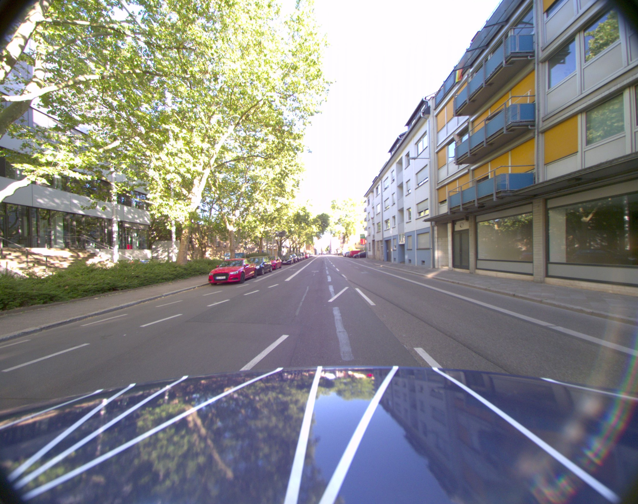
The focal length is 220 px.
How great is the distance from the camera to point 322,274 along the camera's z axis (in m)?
16.8

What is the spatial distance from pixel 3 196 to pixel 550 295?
56.3ft

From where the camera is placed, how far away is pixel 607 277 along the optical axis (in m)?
6.92

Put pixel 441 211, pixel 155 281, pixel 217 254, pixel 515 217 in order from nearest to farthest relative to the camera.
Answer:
pixel 515 217, pixel 155 281, pixel 441 211, pixel 217 254

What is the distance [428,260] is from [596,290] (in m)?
11.3

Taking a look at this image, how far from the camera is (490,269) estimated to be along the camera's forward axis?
1182 centimetres

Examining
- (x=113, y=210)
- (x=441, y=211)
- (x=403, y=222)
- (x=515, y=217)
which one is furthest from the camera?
(x=403, y=222)

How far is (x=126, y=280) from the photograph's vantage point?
10.4 meters

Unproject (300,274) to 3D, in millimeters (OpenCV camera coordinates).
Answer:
(-1552, 1553, 17511)

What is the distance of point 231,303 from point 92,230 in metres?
31.1

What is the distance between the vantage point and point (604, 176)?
6.34 m

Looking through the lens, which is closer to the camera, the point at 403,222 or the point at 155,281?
the point at 155,281

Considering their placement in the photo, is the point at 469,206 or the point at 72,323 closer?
the point at 72,323

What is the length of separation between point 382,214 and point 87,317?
31196mm

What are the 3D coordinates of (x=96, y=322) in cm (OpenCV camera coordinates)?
(-629, 192, 630)

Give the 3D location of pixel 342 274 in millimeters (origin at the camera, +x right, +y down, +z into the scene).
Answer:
(1707, 1460, 16881)

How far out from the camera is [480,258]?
12832mm

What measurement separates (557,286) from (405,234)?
15.7 m

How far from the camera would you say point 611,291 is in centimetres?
683

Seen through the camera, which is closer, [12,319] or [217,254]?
[12,319]

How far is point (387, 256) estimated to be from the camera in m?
32.0

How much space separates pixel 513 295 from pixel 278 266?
1914 centimetres

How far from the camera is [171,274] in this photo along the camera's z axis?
13039 millimetres
